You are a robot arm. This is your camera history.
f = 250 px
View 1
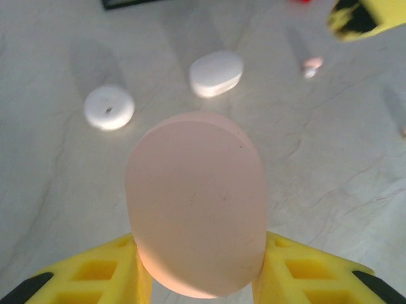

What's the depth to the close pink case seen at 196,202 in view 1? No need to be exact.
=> 7 centimetres
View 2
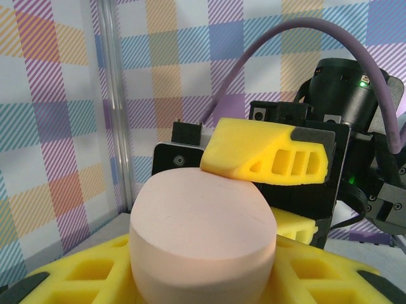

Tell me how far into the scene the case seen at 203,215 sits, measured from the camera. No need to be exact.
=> 6 centimetres
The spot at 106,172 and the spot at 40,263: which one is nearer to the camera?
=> The spot at 40,263
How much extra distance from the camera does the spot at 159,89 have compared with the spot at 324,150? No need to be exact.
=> 60 centimetres
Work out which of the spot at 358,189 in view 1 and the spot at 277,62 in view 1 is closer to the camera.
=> The spot at 358,189 in view 1
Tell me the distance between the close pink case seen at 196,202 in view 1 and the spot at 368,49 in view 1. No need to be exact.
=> 36 centimetres
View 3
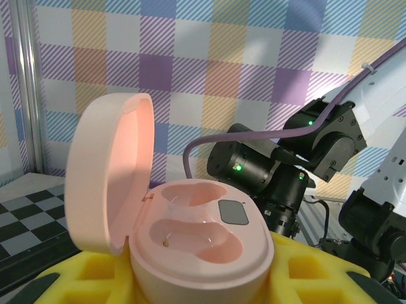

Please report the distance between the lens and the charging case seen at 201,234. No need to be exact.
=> 7 centimetres
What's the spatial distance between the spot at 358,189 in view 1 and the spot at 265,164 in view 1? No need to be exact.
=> 9 centimetres
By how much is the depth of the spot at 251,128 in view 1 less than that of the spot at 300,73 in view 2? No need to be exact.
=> 33 centimetres
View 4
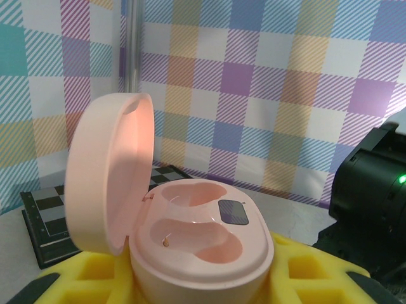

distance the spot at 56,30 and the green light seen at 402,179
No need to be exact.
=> 64 centimetres
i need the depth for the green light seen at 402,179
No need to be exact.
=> 17 centimetres
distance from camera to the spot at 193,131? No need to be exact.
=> 81 centimetres
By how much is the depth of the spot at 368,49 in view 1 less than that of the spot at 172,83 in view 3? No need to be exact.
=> 34 centimetres
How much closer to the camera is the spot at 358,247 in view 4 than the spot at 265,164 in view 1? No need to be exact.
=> 6 centimetres
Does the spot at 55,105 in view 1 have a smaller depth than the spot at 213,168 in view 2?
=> No
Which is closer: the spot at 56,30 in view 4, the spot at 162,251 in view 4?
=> The spot at 162,251 in view 4
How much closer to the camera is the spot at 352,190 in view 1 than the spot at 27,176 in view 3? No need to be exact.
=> 42 centimetres
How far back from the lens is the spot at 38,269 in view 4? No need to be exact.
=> 36 centimetres
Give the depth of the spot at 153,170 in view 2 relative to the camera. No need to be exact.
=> 19 centimetres
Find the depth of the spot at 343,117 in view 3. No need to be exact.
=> 27 centimetres
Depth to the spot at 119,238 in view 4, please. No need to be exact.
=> 7 centimetres
